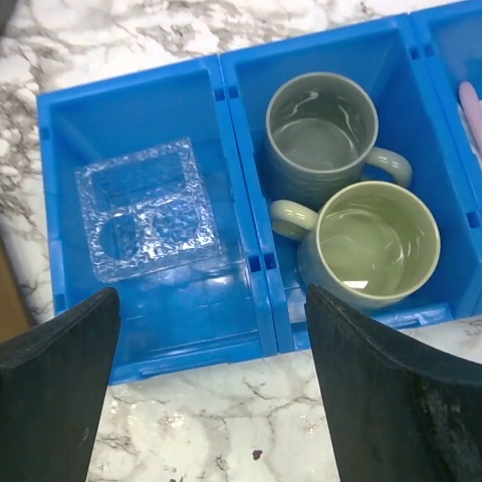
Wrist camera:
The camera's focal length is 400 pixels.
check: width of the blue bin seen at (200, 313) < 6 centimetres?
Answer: no
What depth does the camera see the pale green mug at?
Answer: 36.7 centimetres
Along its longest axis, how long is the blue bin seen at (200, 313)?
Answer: 24.0 centimetres
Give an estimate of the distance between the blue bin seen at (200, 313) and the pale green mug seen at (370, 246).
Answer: 17.2 centimetres
